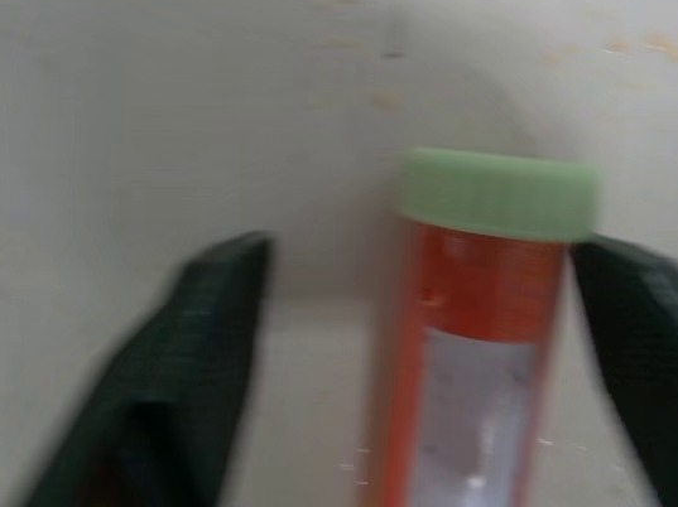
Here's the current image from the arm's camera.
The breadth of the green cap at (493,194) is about 14mm.
